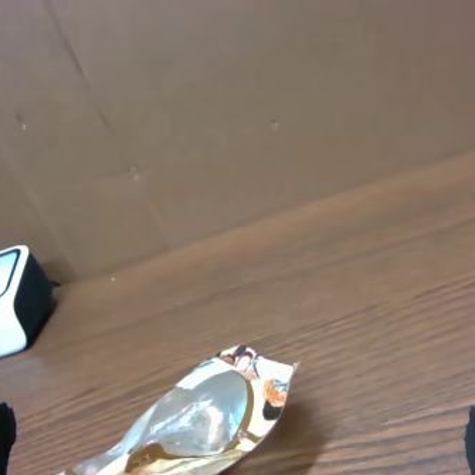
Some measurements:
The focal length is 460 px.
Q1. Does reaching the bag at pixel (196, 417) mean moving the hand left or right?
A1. left

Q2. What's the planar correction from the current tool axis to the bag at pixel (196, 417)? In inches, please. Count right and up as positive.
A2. (-1.3, -5.2)

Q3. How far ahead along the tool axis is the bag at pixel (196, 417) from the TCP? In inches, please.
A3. 5.4

